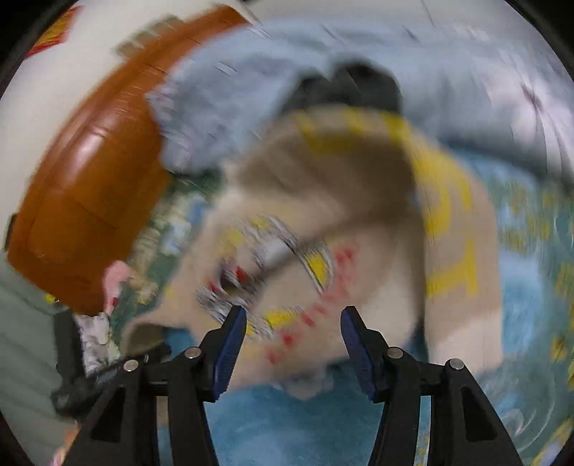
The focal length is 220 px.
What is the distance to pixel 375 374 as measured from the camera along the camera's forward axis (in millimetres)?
67

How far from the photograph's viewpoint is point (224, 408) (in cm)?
23.0

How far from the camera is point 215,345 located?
83 mm

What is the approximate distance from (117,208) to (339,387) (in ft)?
3.204

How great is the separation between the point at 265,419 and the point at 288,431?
0.033 metres

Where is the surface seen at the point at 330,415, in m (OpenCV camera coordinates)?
(0.040, 0.166, 0.174)

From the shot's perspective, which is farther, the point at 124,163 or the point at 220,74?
the point at 124,163

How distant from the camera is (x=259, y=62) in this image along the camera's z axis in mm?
430

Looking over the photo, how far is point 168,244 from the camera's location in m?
0.547

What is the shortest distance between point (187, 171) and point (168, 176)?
314 millimetres

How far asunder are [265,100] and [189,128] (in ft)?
1.055

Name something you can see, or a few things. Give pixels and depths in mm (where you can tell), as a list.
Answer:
- light blue flowered duvet (251, 82): 452 mm
- dark garment (352, 86)

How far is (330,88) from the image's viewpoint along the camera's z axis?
0.227 meters

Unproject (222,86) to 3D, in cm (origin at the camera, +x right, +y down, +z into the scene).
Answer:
(-19.3, -46.5, 47.5)

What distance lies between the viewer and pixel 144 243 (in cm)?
67.3

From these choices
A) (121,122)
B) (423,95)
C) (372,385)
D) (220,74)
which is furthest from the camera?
(121,122)

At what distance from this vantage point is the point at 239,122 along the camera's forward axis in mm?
448

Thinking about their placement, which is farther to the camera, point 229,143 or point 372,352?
point 229,143
